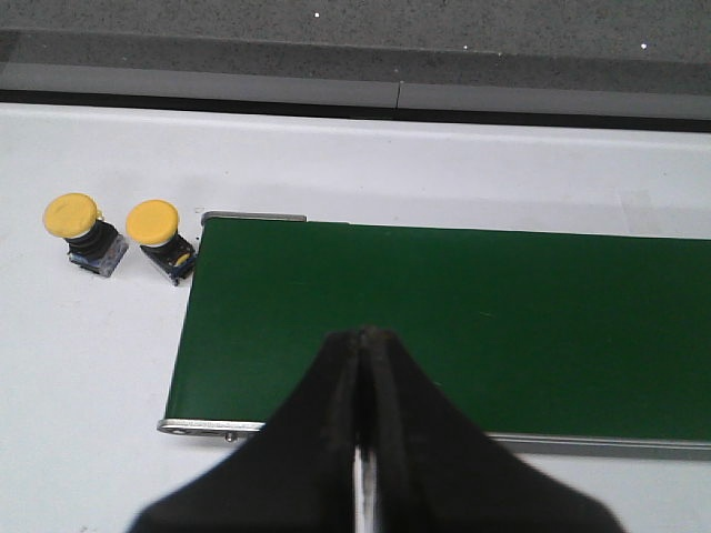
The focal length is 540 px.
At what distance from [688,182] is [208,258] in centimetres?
44.8

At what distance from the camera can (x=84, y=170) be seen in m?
0.512

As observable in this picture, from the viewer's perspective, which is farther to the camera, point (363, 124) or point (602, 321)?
point (363, 124)

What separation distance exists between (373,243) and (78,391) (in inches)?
9.79

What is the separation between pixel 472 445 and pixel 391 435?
0.038ft

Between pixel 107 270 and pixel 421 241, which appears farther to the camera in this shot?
pixel 107 270

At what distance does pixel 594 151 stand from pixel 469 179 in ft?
0.434

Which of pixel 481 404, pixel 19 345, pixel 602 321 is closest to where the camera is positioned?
pixel 481 404

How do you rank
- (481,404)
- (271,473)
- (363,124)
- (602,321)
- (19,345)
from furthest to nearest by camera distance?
(363,124), (19,345), (602,321), (481,404), (271,473)

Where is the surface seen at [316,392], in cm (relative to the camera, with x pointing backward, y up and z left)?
(-9.0, -2.5, 0.7)

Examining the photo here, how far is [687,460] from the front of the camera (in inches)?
15.85

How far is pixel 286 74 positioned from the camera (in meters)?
0.497

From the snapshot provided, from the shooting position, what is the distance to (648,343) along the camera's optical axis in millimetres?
372

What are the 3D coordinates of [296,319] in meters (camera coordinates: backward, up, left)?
(-0.376, -0.053, 0.042)

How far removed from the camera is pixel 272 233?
407 mm

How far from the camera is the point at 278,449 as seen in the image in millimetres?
72

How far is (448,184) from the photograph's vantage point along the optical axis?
516 mm

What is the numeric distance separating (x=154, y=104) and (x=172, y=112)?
2.2 centimetres

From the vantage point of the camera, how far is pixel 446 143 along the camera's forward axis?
1.772ft

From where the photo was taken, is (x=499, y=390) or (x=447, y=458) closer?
(x=447, y=458)

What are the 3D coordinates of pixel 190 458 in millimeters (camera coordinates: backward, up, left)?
(-394, -155, 119)

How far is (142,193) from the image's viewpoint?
0.502 meters

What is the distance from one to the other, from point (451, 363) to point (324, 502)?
31.4cm
